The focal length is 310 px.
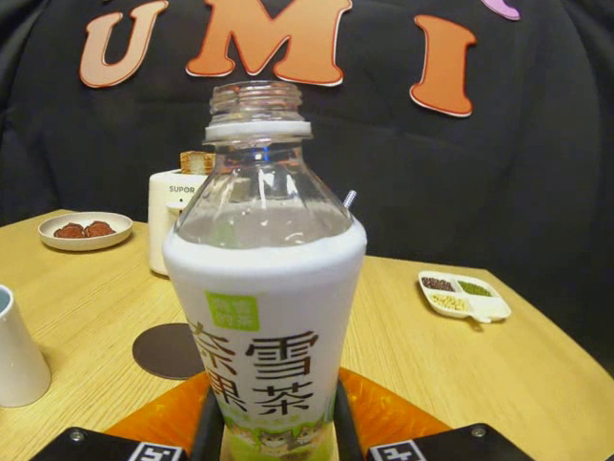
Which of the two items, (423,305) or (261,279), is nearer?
(261,279)

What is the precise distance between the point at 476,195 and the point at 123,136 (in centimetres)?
78.9

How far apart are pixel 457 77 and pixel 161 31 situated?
0.666 m

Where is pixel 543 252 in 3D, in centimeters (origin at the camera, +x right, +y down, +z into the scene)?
(59.2, 5.4, 60.9)

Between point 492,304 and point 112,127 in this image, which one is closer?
point 492,304

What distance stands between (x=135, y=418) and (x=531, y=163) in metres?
0.790

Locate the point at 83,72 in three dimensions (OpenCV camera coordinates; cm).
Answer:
(-56.8, -49.1, 55.6)

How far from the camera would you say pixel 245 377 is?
8.2 cm

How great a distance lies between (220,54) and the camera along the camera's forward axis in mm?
533

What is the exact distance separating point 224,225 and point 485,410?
0.294 m

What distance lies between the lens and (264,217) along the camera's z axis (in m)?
0.074

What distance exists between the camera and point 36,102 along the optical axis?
22.54 inches

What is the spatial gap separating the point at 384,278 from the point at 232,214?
45.7 cm

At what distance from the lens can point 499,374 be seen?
0.834 feet

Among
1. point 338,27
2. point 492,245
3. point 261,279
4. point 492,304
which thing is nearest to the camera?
point 261,279

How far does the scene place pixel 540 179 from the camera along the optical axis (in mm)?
566

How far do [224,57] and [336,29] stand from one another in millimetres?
238

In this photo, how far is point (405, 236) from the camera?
24.40 inches

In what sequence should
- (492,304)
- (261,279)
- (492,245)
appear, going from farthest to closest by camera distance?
(492,245)
(492,304)
(261,279)

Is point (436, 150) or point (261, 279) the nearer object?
point (261, 279)

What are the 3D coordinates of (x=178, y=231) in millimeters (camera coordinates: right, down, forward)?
(-33, 0, 77)

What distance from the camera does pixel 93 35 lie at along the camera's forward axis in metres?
0.529

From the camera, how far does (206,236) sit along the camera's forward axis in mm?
72
